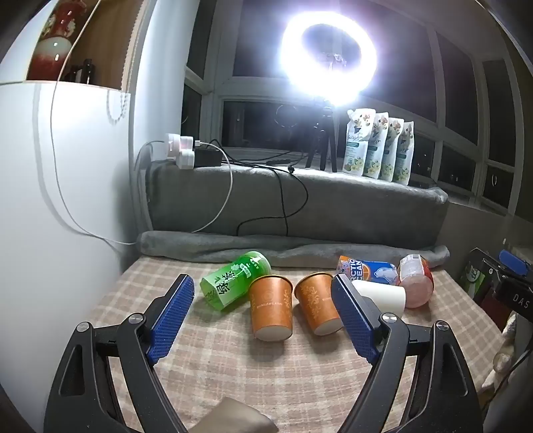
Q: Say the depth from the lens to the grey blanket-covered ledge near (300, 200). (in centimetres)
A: Maybe 42.8cm.
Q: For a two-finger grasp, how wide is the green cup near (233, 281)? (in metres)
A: 0.058m wide.
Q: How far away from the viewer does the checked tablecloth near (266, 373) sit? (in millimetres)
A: I'd say 205mm.
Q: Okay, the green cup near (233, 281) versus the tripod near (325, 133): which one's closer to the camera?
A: The green cup, by the look of it.
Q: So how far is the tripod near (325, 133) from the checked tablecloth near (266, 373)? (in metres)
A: 0.494m or so.
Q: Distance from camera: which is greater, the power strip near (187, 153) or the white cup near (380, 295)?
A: It's the power strip.
